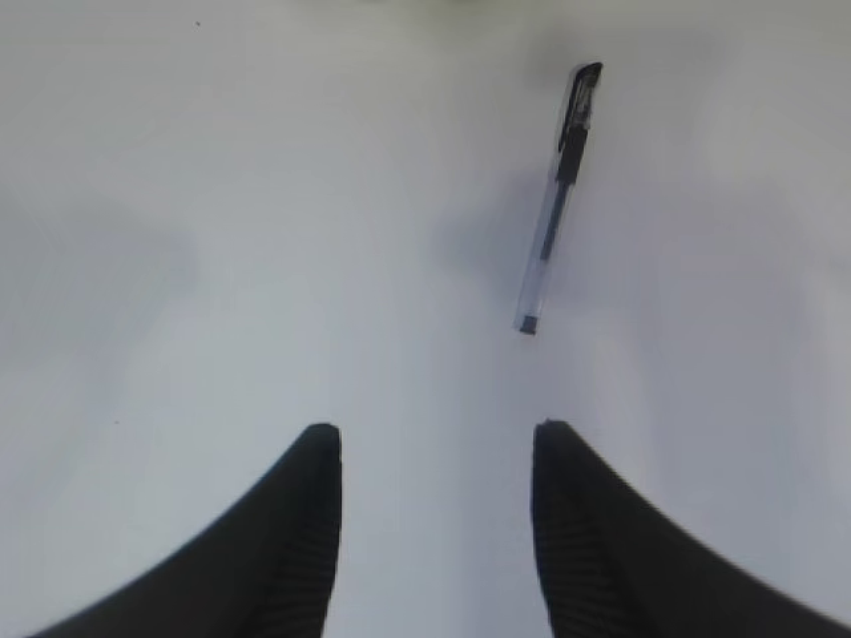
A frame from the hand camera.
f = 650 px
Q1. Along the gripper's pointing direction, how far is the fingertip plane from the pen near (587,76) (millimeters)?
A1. 268 millimeters

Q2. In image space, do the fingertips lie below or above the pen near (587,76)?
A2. below

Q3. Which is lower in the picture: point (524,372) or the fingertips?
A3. the fingertips

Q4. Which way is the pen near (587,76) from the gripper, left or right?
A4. right

